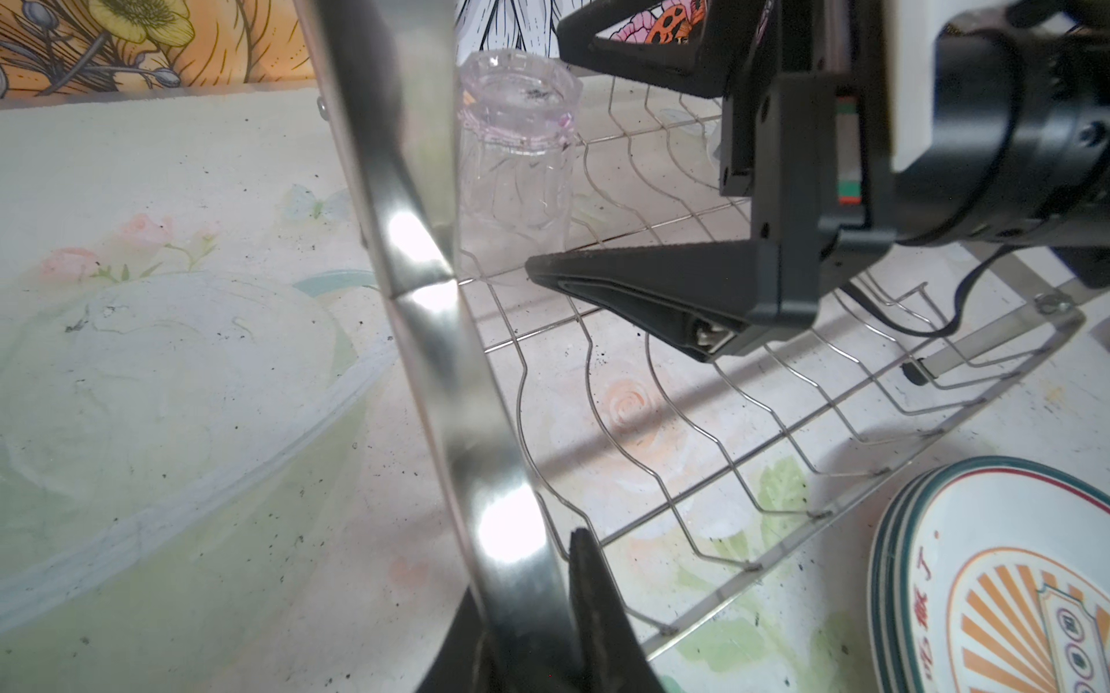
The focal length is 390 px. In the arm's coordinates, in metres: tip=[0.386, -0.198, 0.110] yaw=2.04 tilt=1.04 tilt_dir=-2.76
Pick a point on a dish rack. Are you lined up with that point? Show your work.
Dish rack: at (657, 458)
Where the gripper would land if it went straight down: (506, 579)
Error right in the picture ~ 0.080 m
Error up in the picture ~ 0.054 m
Picture right, in the arm's axes = (cos(yaw), sin(yaw)) = (cos(2.04), sin(2.04)) = (-0.452, 0.892)
Picture up, in the arm's axes = (-sin(yaw), cos(yaw)) = (-0.892, -0.452)
Move = error right * picture right + error up * picture up = 0.080 * (-0.452, 0.892) + 0.054 * (-0.892, -0.452) = (-0.084, 0.047) m
Goal = tip + move = (0.386, -0.198) + (-0.084, 0.047) = (0.302, -0.151) m
Distance to move = sqrt((-0.084)**2 + 0.047**2) = 0.096 m
Lined up (within 0.02 m)? 0.096 >= 0.02, so no
